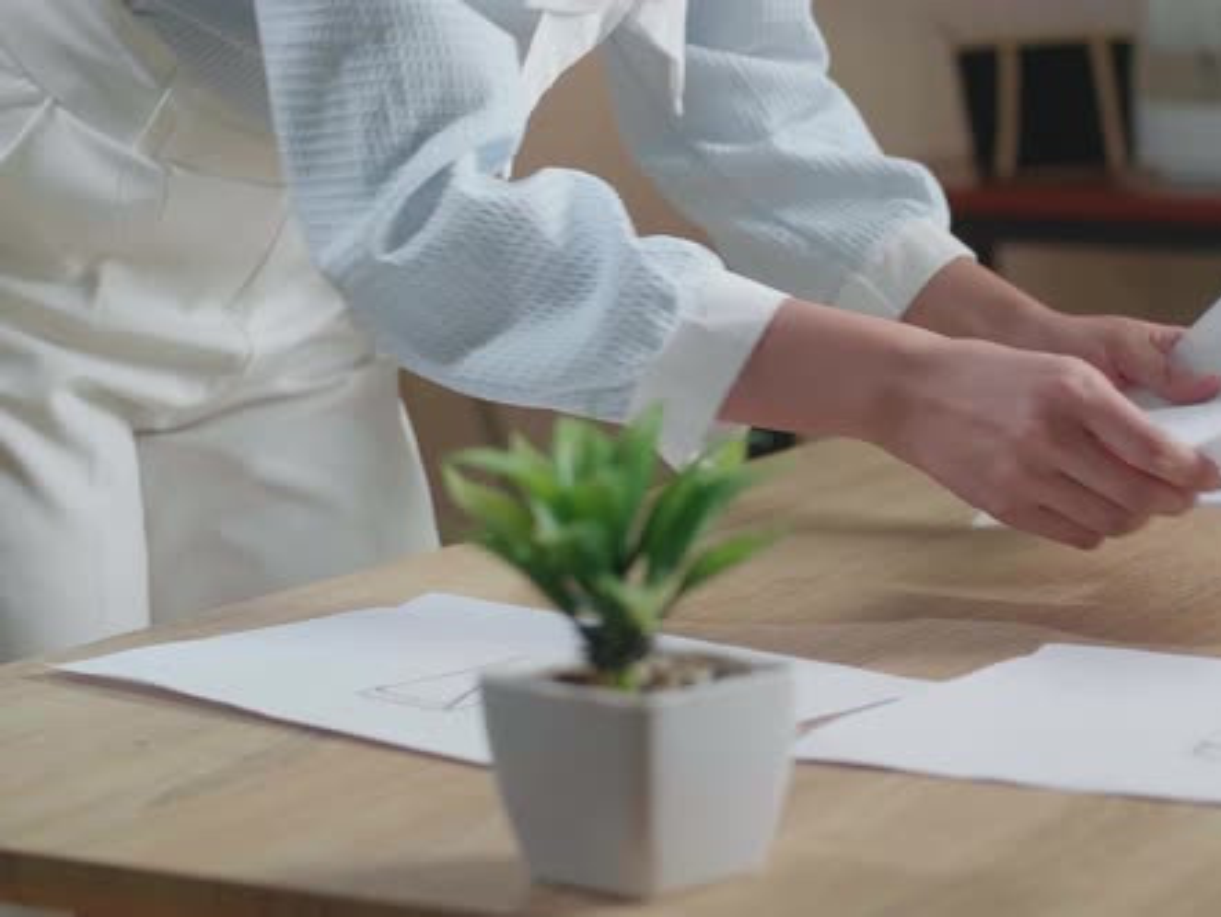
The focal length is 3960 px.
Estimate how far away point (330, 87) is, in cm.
133.7
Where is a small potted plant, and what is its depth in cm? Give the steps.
Pixel: (628, 700)
Edges: (578, 423), (672, 887)
Size in pixels = √((672 − 578)² + (887 − 423)²) = 473 px
True size ≈ 12.3 cm
Depth = focal length × true size ÷ size in pixels = 3960 × 12.3 ÷ 473 = 103.0 cm
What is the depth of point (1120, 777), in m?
1.141
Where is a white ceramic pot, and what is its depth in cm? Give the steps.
Pixel: (642, 777)
Edges: (495, 771), (788, 777)
Size in pixels = √((788 − 495)² + (777 − 771)²) = 293 px
True size ≈ 7.6 cm
Depth = focal length × true size ÷ size in pixels = 3960 × 7.6 ÷ 293 = 102.7 cm
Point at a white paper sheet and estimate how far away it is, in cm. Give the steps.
Pixel: (415, 669)
Edges: (67, 669), (912, 686)
Size in pixels = √((912 − 67)² + (686 − 669)²) = 845 px
True size ≈ 27.0 cm
Depth = focal length × true size ÷ size in pixels = 3960 × 27.0 ÷ 845 = 126.5 cm
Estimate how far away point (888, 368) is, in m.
1.348
